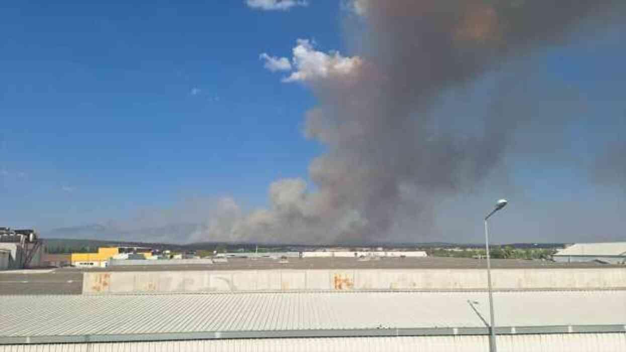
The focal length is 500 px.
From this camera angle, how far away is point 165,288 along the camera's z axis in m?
43.6

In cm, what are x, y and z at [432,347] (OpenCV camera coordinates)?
(721, 1032, 2997)

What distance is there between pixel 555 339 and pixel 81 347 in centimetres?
2830

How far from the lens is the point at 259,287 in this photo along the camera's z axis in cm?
4412

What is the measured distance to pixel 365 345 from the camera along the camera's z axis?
29766 millimetres

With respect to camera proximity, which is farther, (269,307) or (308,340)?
(269,307)

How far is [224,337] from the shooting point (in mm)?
28938

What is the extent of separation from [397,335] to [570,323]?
11.6 metres

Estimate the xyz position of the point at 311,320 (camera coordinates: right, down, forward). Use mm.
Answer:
(-98, 9387, 32375)

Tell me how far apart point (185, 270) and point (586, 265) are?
160ft

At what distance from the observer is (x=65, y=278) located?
57.8 meters

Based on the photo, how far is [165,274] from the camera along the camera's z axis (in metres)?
44.1

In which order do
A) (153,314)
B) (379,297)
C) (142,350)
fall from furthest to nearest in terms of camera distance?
(379,297)
(153,314)
(142,350)

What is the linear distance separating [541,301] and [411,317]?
13.2 metres

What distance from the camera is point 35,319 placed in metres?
33.1

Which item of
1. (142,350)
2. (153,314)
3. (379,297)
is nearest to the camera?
(142,350)

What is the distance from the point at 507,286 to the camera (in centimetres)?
4466

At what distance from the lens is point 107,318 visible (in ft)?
109

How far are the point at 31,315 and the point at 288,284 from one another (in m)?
20.0

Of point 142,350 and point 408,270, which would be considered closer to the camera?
point 142,350

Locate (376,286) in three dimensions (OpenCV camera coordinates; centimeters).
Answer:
(563, 984, 4425)

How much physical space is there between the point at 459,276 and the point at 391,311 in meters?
12.0

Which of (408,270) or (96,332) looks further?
(408,270)
